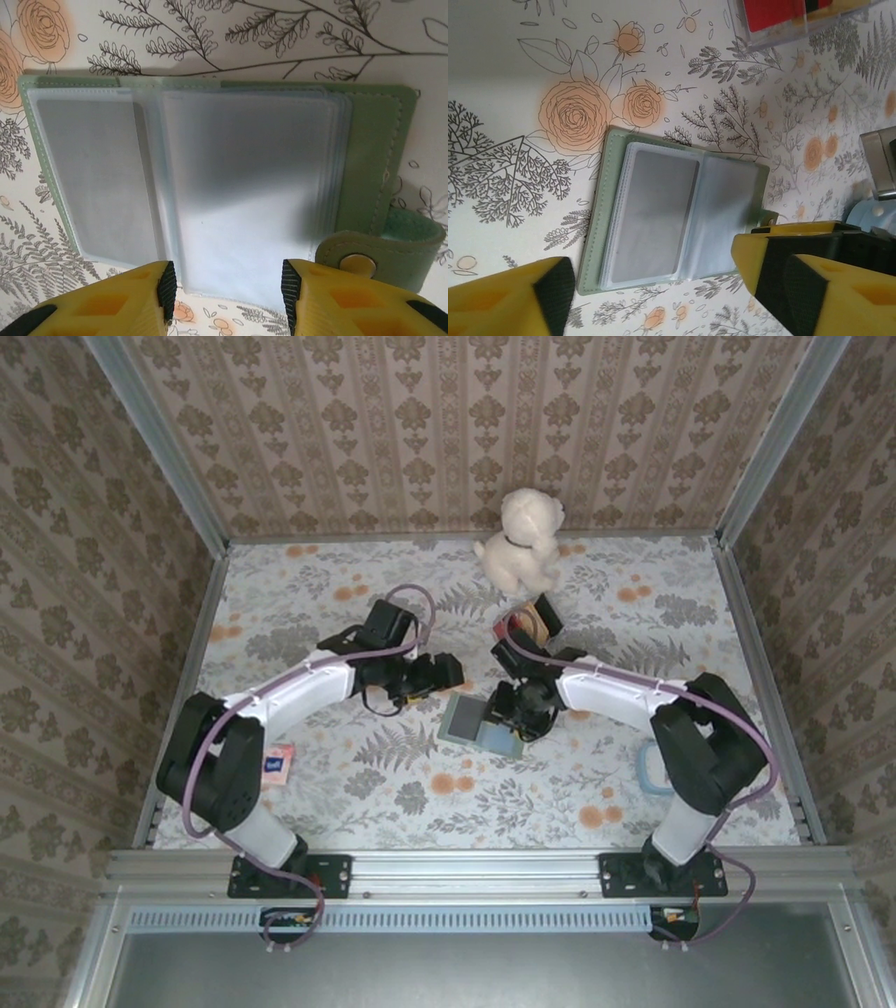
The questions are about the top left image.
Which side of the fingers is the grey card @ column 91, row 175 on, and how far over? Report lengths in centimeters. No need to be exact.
left: 6 centimeters
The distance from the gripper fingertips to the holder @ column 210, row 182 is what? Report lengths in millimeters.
~33 millimeters
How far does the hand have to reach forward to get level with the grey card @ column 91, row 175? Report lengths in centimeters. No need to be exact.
~4 centimeters
